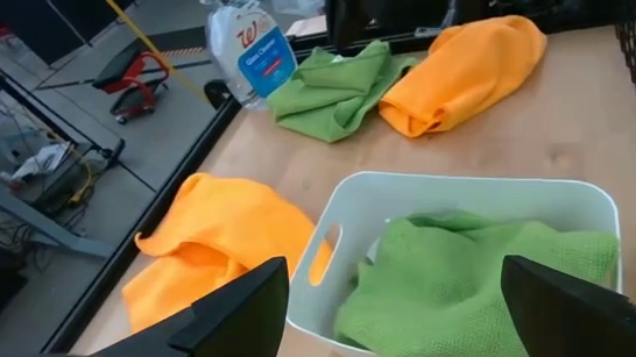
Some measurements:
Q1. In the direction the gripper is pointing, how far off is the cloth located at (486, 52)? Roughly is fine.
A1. Around 0.37 m

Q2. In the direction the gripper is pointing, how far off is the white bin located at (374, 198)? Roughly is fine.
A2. Around 0.21 m

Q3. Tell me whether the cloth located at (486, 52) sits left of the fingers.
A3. No

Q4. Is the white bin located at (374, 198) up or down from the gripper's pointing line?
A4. Down

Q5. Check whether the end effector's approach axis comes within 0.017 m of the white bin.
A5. No

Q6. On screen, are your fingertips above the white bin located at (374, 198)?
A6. No

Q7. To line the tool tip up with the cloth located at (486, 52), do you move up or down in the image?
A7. Up

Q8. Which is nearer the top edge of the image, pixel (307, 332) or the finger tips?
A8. The finger tips

